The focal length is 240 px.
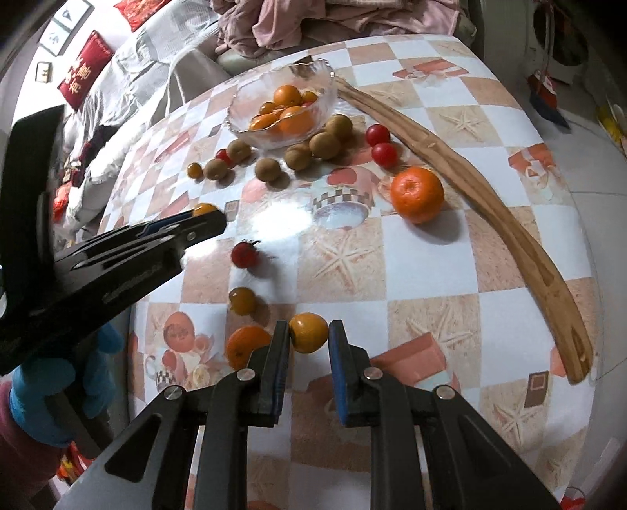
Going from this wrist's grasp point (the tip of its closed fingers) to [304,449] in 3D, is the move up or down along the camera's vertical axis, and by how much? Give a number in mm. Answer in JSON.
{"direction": "down", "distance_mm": 97}

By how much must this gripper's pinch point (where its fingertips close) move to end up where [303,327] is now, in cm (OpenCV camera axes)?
(-0.3, -0.9, -2.0)

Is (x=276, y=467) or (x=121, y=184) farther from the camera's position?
(x=121, y=184)

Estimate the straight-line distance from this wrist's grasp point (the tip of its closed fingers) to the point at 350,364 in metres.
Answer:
0.05

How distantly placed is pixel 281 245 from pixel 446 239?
0.13 metres

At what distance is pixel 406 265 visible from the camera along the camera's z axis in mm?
156

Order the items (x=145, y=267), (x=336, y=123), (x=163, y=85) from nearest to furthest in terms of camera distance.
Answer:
(x=145, y=267)
(x=336, y=123)
(x=163, y=85)

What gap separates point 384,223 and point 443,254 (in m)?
0.05

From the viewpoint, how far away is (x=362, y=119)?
207 millimetres

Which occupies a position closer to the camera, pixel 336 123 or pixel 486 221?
pixel 486 221

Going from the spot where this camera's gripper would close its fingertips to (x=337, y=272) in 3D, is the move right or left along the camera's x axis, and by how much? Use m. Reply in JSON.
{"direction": "right", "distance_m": 0.020}

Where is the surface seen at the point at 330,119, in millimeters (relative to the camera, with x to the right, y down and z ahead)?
(21, -135, 190)

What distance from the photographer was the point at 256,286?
0.19 m

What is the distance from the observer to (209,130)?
30.8cm

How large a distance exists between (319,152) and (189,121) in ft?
1.10

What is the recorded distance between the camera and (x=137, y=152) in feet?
1.41

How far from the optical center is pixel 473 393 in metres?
0.11

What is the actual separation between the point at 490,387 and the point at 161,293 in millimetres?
318

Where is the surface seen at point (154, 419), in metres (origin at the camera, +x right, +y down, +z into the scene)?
(-0.044, 0.044, 0.049)

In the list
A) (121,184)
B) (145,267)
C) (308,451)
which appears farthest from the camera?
(121,184)

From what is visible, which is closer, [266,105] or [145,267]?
[145,267]

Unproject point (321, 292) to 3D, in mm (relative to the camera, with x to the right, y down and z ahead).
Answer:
(10, 18, 173)

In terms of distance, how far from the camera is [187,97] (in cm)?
72.3

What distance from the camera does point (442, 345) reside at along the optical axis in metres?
0.13

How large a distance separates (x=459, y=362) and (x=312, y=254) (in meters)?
0.13

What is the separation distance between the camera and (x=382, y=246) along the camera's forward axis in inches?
6.53

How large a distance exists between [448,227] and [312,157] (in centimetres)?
13.5
